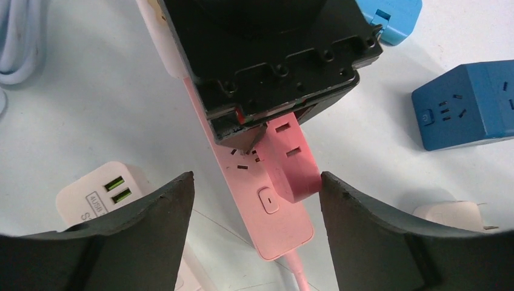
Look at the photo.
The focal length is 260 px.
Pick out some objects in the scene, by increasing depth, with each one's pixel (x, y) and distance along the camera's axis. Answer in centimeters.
- white power strip: [113, 185]; 17.4 cm
- pink power strip: [276, 226]; 18.4 cm
- blue cube power socket: [472, 103]; 19.0 cm
- white plug: [464, 215]; 21.6 cm

